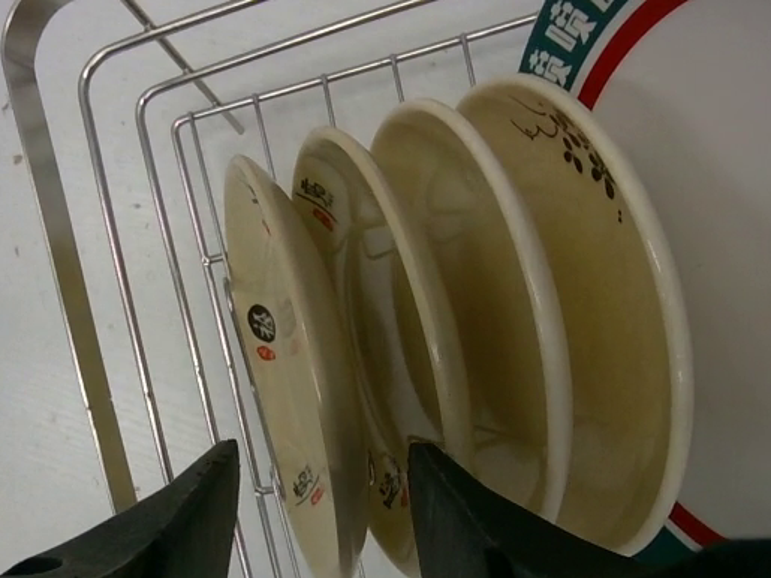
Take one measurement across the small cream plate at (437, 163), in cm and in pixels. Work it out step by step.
Real size ≈ 11.1 cm
Edge pixels: (427, 101), (556, 515)
Size in the image = √((556 - 427)² + (515 - 101)²) = 434 px
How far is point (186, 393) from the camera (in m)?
0.30
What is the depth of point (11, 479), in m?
0.32
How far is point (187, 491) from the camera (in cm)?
10.6
